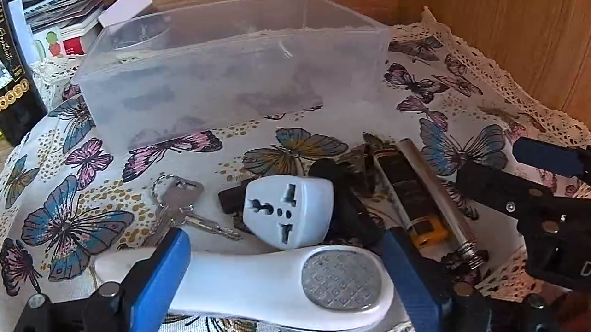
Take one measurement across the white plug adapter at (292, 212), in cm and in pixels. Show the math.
Real span ≈ 4.5 cm
Opposite edges: (243, 208), (331, 216)
Span in pixels = √((331 - 243)² + (216 - 208)²) = 88 px
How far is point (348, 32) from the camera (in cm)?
20.6
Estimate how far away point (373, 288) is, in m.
0.099
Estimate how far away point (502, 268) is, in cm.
12.1
